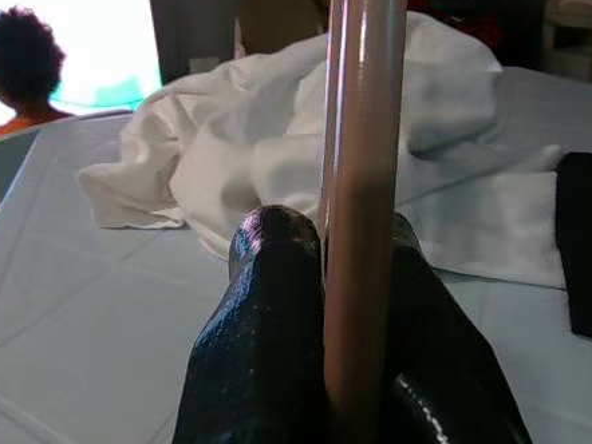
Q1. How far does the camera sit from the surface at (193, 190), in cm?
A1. roughly 37.9 centimetres

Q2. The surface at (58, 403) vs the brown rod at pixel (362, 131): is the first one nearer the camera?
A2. no

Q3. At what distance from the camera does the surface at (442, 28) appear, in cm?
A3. roughly 41.6 centimetres

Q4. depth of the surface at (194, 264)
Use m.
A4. roughly 0.353 metres

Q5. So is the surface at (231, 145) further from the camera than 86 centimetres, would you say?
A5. no

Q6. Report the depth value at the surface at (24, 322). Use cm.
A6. roughly 30.1 centimetres

